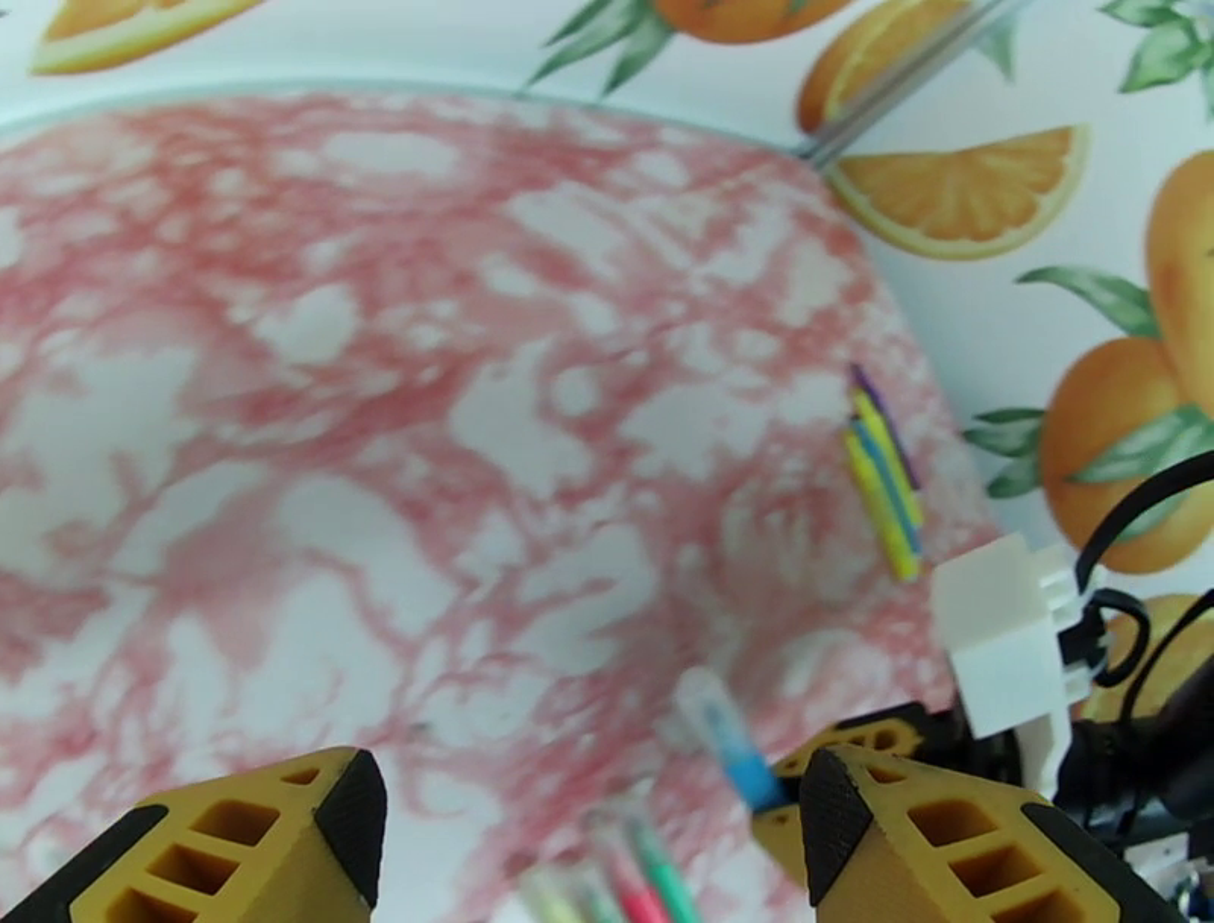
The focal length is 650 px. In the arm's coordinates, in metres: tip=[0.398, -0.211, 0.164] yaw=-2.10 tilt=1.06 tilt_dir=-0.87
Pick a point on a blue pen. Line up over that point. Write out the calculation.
Blue pen: at (730, 747)
Spot straight below the gripper: (379, 771)
Error right in the picture ≈ 0.100 m
Error up in the picture ≈ 0.012 m
Picture right, in the arm's axes = (cos(yaw), sin(yaw)) = (cos(-2.10), sin(-2.10)) = (-0.505, -0.863)
Picture up, in the arm's axes = (-sin(yaw), cos(yaw)) = (0.863, -0.505)
Move = error right · picture right + error up · picture up = 0.100 · (-0.505, -0.863) + 0.012 · (0.863, -0.505) = (-0.040, -0.092) m
Goal = tip + move = (0.398, -0.211) + (-0.040, -0.092) = (0.358, -0.303) m
Length of the move = √((-0.040)² + (-0.092)²) = 0.100 m
Lined up before moving (within 0.02 m)? 0.100 ≥ 0.02, so no
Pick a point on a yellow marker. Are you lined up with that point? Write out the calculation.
Yellow marker: at (879, 504)
Spot straight below the gripper: (379, 771)
Error right in the picture ≈ 0.327 m
Error up in the picture ≈ 0.183 m
Picture right, in the arm's axes = (cos(yaw), sin(yaw)) = (cos(-2.10), sin(-2.10)) = (-0.505, -0.863)
Picture up, in the arm's axes = (-sin(yaw), cos(yaw)) = (0.863, -0.505)
Move = error right · picture right + error up · picture up = 0.327 · (-0.505, -0.863) + 0.183 · (0.863, -0.505) = (-0.007, -0.375) m
Goal = tip + move = (0.398, -0.211) + (-0.007, -0.375) = (0.391, -0.586) m
Length of the move = √((-0.007)² + (-0.375)²) = 0.375 m
Lined up (within 0.02 m)? 0.375 ≥ 0.02, so no
